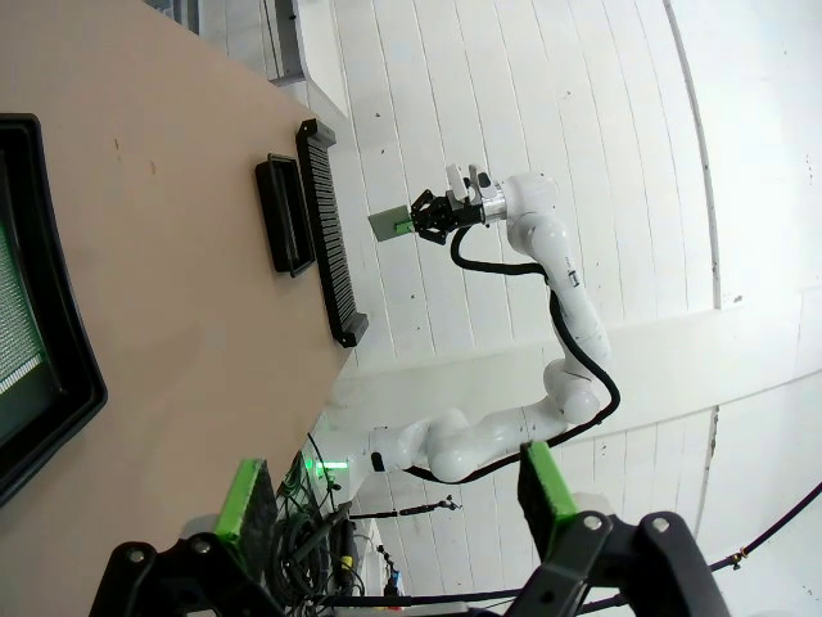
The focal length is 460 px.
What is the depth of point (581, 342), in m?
0.921
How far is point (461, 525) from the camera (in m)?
2.460
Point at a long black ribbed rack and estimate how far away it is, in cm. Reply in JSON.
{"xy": [315, 138], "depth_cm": 90.4}
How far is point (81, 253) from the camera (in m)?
0.275
